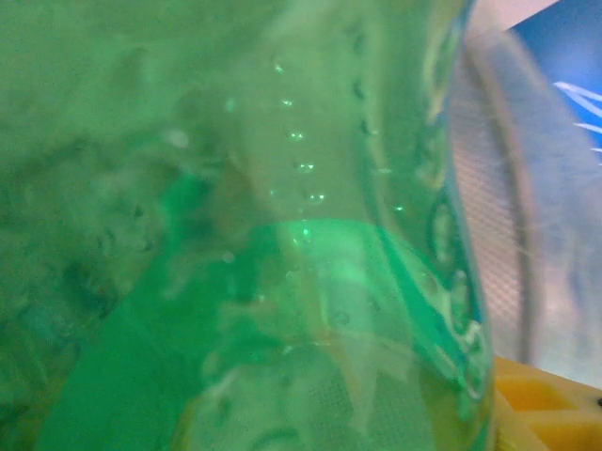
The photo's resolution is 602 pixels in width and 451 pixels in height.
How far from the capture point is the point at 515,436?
5.4cm

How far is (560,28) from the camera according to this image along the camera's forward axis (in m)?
0.260

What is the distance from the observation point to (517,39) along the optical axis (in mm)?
279

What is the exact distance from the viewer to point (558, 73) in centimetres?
28.3

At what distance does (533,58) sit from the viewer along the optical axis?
11.16 inches

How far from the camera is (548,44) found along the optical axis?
0.889ft
